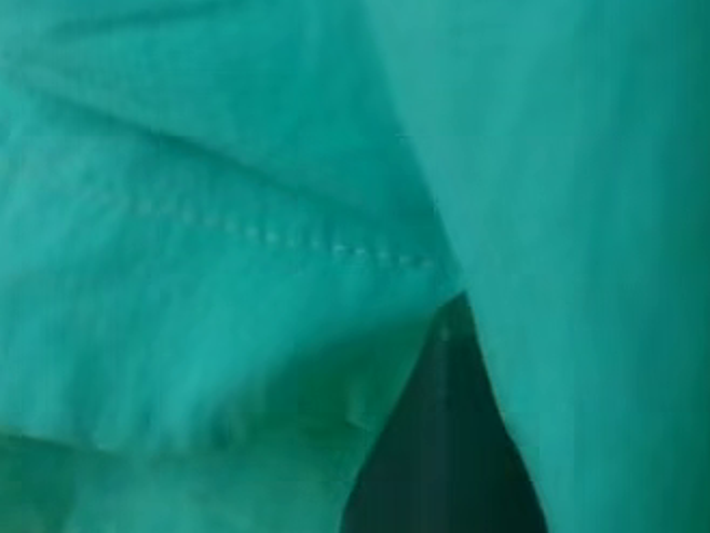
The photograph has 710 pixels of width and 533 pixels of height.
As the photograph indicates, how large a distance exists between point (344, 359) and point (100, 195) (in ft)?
0.112

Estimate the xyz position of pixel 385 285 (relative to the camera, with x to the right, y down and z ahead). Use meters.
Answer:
(0.003, 0.002, 0.091)

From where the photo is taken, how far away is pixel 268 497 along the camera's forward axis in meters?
0.099

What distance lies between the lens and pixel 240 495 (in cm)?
10.0

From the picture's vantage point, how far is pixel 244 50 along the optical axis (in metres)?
0.093

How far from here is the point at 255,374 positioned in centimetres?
9.4

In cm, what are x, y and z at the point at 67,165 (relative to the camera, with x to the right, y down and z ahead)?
(-3.3, -1.2, 10.2)

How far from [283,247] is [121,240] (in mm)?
19

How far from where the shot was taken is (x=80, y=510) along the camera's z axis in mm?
112

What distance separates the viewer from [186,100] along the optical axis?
9.5cm

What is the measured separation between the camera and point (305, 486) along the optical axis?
97 mm

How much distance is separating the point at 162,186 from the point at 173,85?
11 mm

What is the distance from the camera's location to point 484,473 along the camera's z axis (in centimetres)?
6.3

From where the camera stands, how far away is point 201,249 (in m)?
0.097

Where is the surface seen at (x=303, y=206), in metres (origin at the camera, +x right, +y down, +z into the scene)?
(-0.006, -0.007, 0.095)

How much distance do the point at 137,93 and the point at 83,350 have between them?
0.030m

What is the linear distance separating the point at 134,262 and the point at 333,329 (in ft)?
0.080
